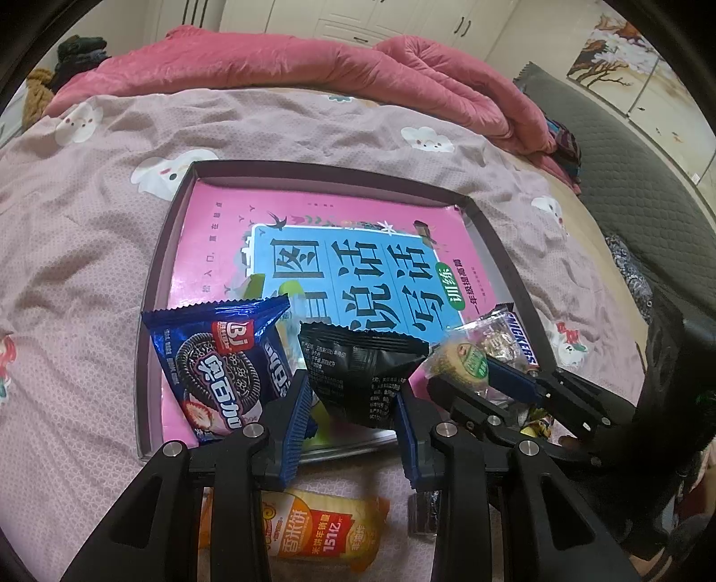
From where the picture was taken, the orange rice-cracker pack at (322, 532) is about 3.7 inches away.
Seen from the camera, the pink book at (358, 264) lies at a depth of 8.5 inches.
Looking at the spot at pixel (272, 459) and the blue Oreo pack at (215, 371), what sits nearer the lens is the spot at pixel (272, 459).
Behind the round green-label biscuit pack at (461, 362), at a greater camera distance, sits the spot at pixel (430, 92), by 14.4 inches.
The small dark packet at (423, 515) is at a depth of 4.8 inches.
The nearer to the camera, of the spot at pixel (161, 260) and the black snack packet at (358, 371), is the black snack packet at (358, 371).
